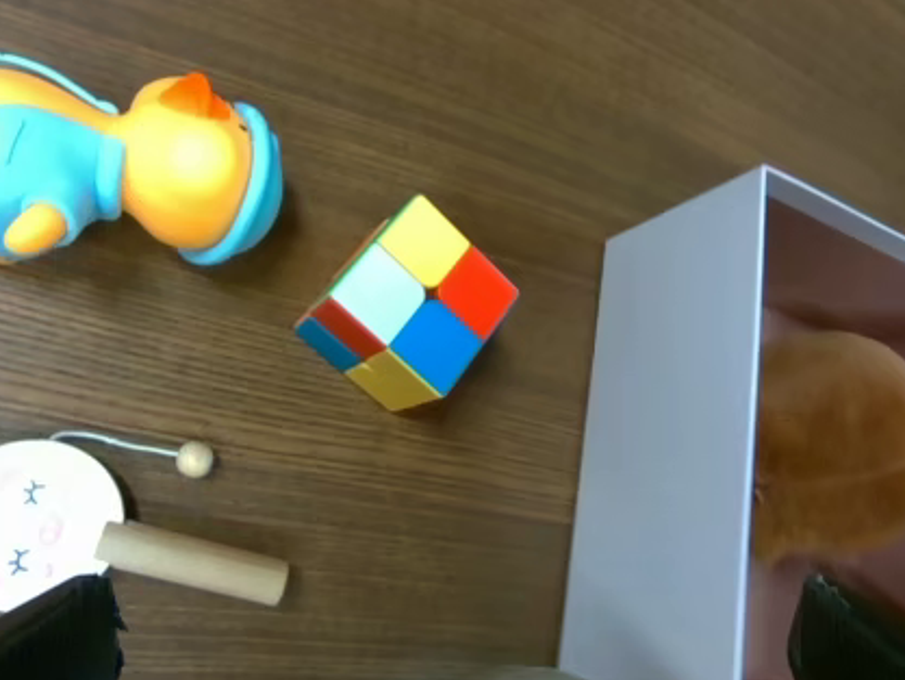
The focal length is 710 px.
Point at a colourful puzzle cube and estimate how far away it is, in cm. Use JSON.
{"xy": [409, 313], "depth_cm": 22.9}
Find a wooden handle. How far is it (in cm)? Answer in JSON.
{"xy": [183, 559], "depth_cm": 21.9}
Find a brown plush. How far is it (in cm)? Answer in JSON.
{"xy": [853, 429], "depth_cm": 28.9}
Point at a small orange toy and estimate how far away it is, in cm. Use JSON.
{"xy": [24, 164], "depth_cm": 18.6}
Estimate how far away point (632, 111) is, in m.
0.36
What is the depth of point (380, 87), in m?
0.30
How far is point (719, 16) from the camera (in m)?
0.40
